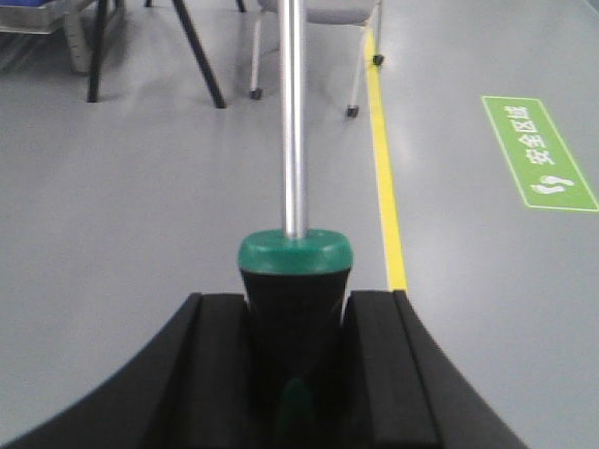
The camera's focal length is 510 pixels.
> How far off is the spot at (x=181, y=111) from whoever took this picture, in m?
2.07
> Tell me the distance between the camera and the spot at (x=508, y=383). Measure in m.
1.30
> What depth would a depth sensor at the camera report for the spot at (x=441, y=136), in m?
2.03
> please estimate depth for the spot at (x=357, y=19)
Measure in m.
1.85
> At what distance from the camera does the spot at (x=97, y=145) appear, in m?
1.89
